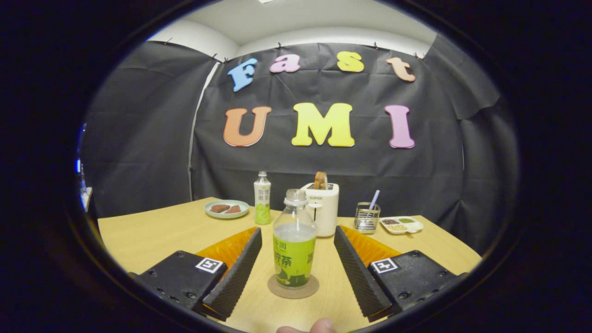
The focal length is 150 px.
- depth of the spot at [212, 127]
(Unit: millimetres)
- 852 mm
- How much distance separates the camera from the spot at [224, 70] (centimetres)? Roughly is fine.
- 88 cm
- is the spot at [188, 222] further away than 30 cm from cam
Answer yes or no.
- yes
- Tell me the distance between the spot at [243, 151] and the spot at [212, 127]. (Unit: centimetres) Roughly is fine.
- 35 cm
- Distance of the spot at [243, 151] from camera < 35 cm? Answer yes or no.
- no
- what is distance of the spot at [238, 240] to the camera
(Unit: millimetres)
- 111 mm
